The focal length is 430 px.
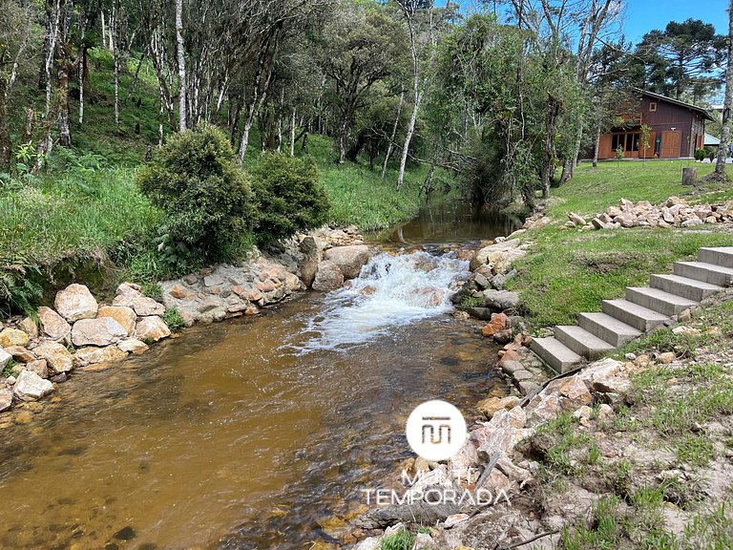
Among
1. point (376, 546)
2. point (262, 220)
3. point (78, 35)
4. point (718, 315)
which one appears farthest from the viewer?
point (78, 35)

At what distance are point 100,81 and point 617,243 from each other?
90.4 feet

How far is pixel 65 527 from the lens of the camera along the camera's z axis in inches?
152

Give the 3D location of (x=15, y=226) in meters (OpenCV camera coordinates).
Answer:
(-6.29, -0.86, 7.69)

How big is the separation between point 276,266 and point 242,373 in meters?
5.34

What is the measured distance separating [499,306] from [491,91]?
13.7 meters

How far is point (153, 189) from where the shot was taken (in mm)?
9281

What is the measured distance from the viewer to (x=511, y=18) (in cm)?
2094

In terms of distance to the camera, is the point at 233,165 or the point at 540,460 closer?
the point at 540,460

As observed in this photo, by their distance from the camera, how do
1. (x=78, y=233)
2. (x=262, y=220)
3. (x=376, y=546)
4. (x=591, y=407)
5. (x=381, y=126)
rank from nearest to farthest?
(x=376, y=546)
(x=591, y=407)
(x=78, y=233)
(x=262, y=220)
(x=381, y=126)

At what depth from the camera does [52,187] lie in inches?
406

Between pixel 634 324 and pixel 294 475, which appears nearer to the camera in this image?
pixel 294 475

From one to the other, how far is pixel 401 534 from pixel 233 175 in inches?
329

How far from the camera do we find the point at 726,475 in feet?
9.09

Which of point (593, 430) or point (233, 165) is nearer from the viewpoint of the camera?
point (593, 430)

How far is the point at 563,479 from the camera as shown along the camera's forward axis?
10.4ft

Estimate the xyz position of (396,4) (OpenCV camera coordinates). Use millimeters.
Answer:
(1810, -16294, 25797)

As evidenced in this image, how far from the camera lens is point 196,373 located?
6.98 metres

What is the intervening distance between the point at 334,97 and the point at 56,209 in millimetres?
24049

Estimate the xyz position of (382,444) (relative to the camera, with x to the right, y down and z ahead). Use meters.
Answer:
(0.19, 2.02, 5.11)

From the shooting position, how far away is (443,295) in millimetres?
11258

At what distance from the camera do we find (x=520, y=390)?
599 cm

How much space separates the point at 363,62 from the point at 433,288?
64.3ft
